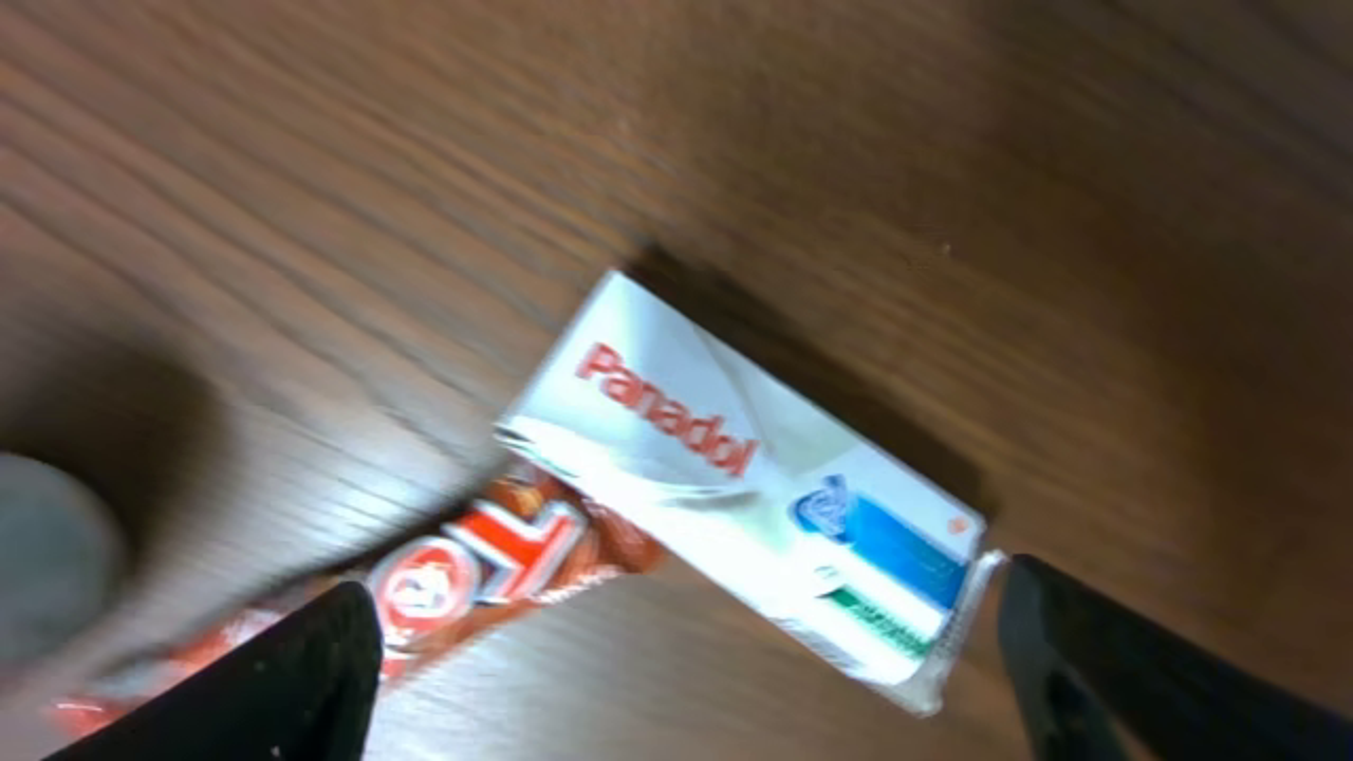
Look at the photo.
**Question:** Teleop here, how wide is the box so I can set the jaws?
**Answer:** roughly 52 mm

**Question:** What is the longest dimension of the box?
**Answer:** roughly 125 mm

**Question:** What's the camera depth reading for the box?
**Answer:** roughly 171 mm

